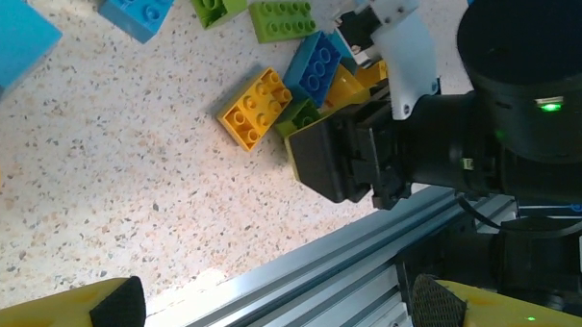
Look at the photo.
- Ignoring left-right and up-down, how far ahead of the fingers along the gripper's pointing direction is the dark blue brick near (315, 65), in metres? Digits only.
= 0.25
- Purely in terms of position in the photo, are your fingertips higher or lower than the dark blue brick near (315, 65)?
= Lower
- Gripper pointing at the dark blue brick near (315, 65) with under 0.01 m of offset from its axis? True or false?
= False
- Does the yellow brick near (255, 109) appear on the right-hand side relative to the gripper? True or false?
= False
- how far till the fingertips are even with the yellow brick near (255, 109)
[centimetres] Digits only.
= 19
